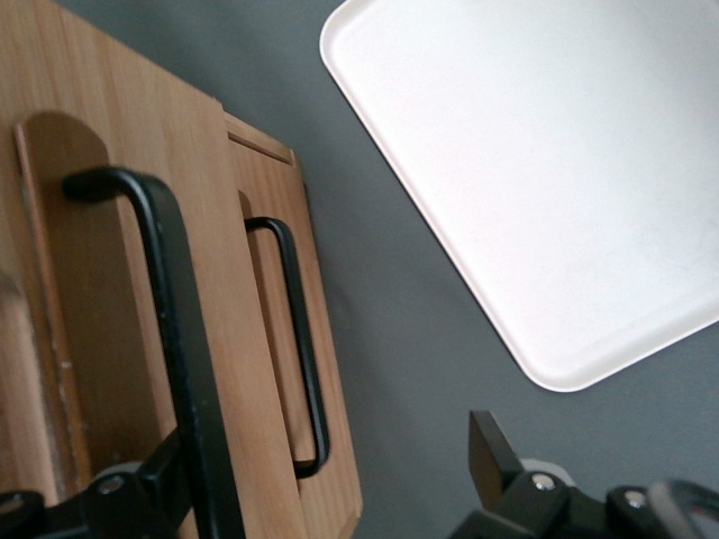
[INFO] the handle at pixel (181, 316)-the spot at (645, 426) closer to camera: the handle at pixel (181, 316)
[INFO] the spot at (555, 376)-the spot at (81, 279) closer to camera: the spot at (81, 279)
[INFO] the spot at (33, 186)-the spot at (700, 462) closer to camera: the spot at (33, 186)
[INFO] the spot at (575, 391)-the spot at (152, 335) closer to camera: the spot at (152, 335)
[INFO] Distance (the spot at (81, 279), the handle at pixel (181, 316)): 4.8 cm
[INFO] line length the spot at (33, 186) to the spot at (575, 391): 37.1 cm
